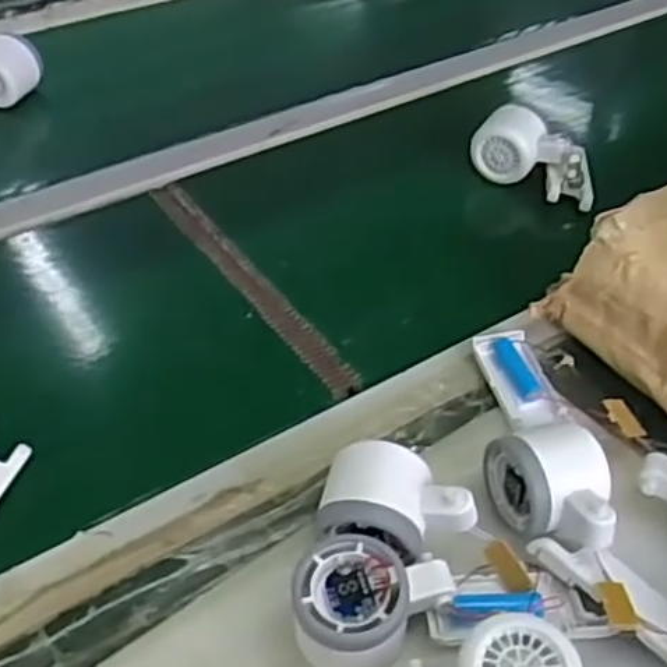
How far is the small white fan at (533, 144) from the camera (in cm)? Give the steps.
Opposite edges: (469, 146), (593, 190)
Physical size ≈ 11.7 cm
Size in the image = √((593 − 469)² + (190 − 146)²) = 132 px
Focal length ≈ 870 px
Distance = focal length × physical size ÷ size in the image = 870 × 11.7 ÷ 132 = 77.1 cm
